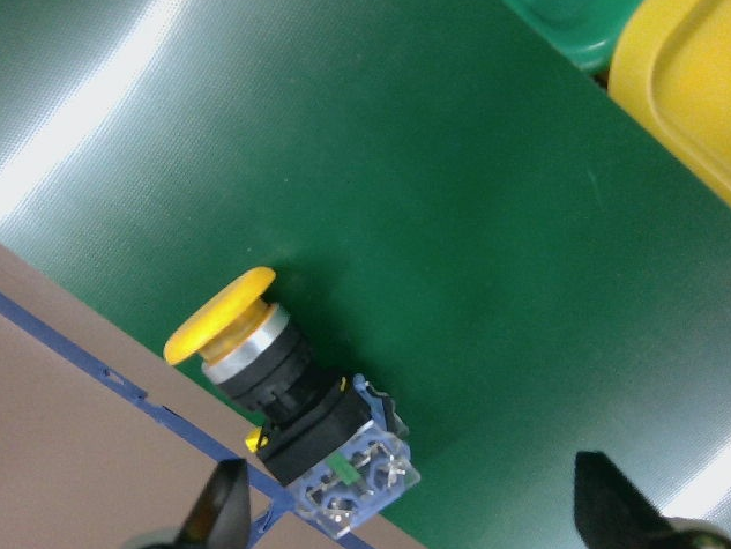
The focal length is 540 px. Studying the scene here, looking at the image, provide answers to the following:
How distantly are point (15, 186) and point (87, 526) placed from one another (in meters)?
0.215

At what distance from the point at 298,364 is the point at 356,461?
0.108 feet

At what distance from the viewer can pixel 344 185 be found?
16.1 cm

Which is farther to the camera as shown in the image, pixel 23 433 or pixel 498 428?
pixel 23 433

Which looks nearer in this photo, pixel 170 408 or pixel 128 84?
pixel 128 84

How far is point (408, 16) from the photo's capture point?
0.481 ft

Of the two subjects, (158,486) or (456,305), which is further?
(158,486)

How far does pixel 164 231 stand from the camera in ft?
0.549

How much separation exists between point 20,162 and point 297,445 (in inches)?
4.72

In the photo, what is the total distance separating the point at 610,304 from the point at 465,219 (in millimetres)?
53

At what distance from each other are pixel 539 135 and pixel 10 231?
0.165m

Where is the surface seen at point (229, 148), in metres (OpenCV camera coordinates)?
(-0.040, -0.037, 0.159)

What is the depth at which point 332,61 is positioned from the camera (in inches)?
5.95

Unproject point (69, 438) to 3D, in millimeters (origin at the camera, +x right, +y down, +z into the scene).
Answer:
(-154, 85, 279)

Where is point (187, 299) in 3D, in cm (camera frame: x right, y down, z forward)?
(-5.7, 0.8, 17.3)

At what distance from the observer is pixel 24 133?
0.161m

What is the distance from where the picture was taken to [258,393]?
0.149m

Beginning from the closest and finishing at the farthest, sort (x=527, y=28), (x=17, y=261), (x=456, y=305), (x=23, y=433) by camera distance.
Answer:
(x=527, y=28) < (x=456, y=305) < (x=17, y=261) < (x=23, y=433)

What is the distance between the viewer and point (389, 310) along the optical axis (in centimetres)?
17.0

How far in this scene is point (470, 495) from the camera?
0.187 m

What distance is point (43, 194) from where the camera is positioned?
166mm

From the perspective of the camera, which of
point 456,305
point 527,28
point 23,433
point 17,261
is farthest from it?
point 23,433

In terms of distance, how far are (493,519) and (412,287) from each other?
0.090 m
